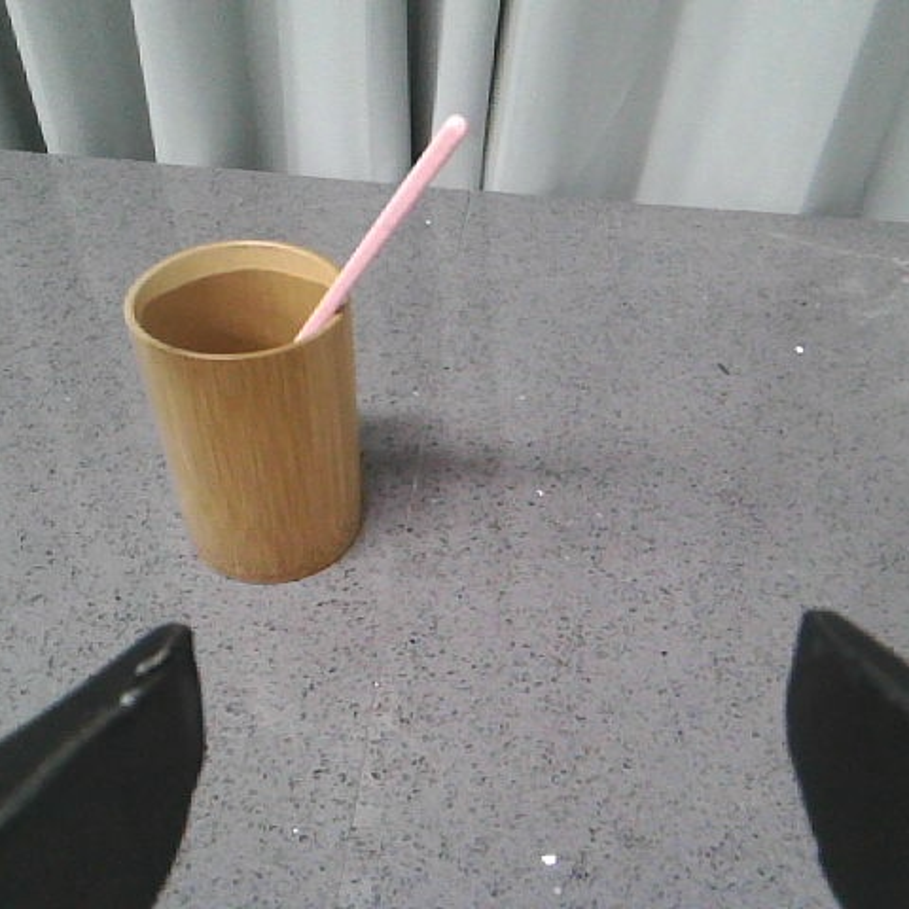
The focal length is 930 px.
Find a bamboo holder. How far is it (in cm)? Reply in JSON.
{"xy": [249, 413], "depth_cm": 34.4}
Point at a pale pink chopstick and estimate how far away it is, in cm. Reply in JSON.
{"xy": [385, 222], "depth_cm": 31.8}
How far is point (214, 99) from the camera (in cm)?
67.8
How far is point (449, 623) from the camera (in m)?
0.405
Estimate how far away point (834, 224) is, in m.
0.682
